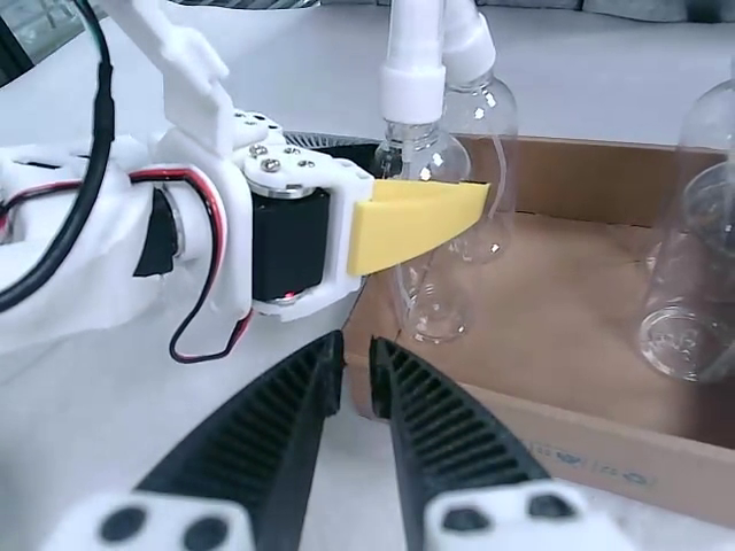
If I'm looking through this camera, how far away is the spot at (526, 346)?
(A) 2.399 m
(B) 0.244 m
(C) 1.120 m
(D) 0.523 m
B
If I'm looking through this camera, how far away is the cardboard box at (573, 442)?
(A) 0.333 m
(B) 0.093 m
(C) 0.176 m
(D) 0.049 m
C
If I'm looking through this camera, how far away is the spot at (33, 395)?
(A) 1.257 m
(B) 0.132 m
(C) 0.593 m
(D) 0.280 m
D
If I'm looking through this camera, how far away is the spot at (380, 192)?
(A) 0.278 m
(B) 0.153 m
B
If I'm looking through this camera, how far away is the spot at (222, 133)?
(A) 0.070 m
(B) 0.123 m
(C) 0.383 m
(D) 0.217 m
B
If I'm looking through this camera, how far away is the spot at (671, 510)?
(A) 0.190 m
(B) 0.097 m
A
